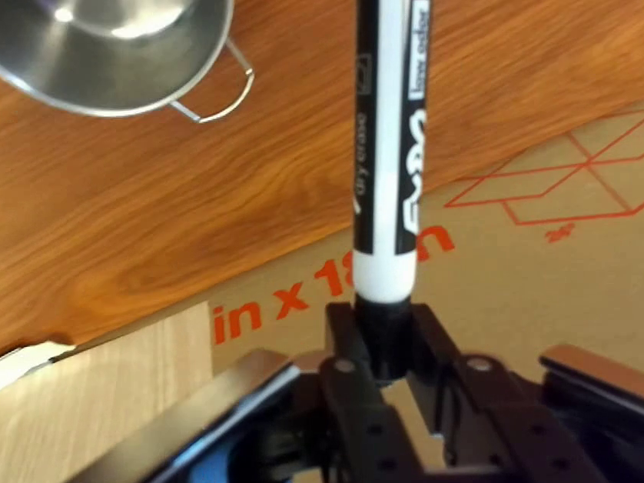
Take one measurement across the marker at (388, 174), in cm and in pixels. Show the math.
Real size ≈ 1.6 cm
Edges: (355, 174), (421, 175)
Size in the image = sqrt((421 - 355)^2 + (175 - 174)^2) = 66 px
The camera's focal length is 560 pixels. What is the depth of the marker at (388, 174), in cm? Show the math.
Depth = focal length * real size / size in the image = 560 * 1.6 / 66 = 13.6 cm
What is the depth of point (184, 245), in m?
0.350
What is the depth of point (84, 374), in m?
0.389
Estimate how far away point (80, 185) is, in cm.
31.3
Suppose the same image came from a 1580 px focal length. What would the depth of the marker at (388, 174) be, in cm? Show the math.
Depth = focal length * real size / size in the image = 1580 * 1.6 / 66 = 38.3 cm
